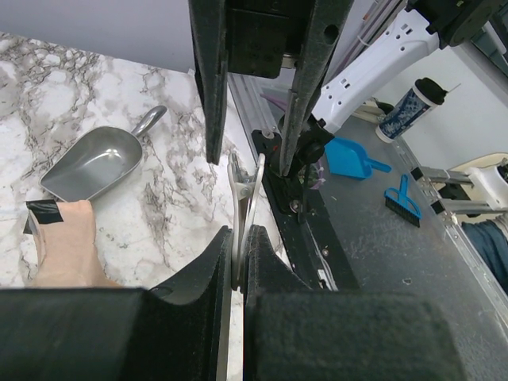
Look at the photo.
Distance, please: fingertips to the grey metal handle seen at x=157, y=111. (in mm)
407

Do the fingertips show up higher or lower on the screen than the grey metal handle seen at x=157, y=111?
lower

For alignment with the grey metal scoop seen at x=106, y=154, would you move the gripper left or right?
left

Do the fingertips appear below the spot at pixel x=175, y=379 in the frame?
no

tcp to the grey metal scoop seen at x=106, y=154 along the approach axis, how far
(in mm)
261

